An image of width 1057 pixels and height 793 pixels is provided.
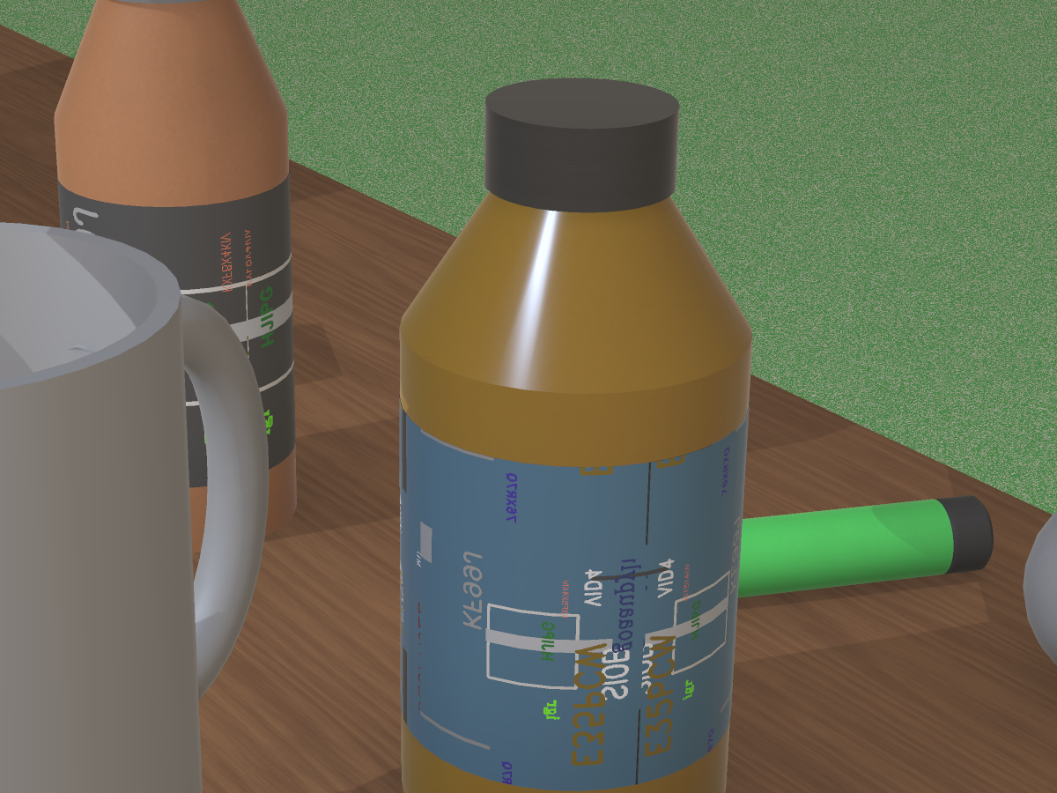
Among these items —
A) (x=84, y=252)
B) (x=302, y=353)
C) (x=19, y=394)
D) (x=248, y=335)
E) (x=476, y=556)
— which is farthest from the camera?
(x=302, y=353)

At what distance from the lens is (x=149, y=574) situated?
0.985 ft

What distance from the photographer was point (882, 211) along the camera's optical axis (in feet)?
10.59

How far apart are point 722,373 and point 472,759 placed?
7.6cm

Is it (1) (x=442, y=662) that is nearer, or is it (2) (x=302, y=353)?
(1) (x=442, y=662)

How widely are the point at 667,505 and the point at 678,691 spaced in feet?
0.11

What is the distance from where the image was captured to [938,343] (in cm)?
274.5

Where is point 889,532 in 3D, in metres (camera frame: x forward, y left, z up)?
(0.459, -0.073, -0.028)

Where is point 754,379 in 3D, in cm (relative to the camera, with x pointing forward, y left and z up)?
(57.0, -5.7, 0.4)

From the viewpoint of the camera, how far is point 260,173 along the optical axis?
453 millimetres

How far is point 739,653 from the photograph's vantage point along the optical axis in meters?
0.44

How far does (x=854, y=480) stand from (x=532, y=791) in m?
0.17

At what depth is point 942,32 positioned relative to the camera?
4.25 metres

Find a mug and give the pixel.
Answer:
(116, 515)

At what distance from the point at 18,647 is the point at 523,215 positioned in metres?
0.10

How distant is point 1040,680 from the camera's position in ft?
1.41

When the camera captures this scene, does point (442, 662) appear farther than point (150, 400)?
Yes

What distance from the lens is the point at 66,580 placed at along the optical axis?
288 mm
